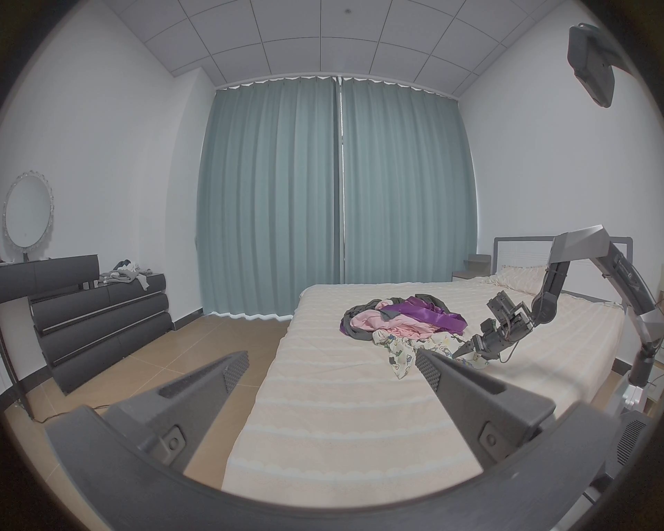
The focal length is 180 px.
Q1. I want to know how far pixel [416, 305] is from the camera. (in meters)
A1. It's about 0.59 metres away.

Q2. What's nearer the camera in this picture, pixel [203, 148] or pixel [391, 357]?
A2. Pixel [391, 357] is in front.

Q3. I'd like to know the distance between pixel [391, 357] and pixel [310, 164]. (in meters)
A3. I'd say 1.81 metres.

